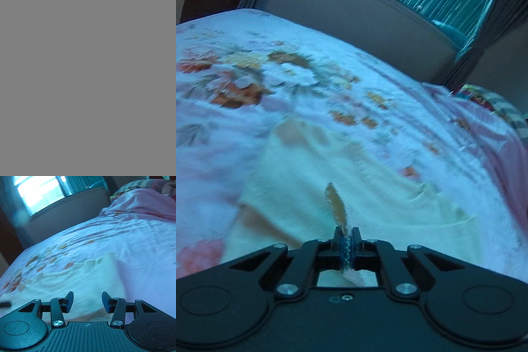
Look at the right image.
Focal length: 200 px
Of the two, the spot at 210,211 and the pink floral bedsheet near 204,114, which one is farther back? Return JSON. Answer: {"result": "pink floral bedsheet near 204,114"}
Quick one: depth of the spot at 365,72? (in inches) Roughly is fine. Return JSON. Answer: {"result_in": 26}
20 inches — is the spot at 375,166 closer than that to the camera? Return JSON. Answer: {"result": true}
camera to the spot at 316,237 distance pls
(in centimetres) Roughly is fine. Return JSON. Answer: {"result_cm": 20}
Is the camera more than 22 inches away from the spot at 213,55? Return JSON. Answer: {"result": false}
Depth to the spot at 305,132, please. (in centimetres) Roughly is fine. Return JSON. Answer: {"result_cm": 29}
